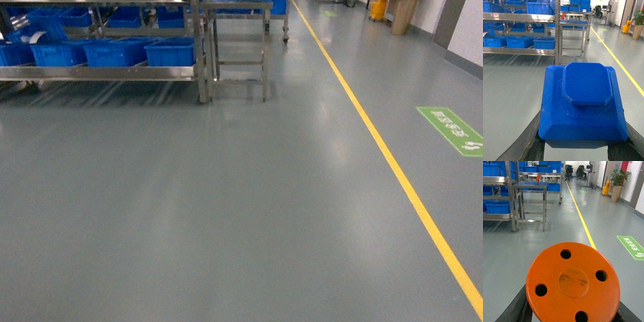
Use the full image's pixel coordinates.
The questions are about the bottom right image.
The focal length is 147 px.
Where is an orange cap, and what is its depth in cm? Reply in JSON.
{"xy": [573, 286], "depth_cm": 6.8}
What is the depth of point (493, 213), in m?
2.375
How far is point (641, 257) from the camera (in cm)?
198.8
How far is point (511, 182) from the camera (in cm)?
225.8
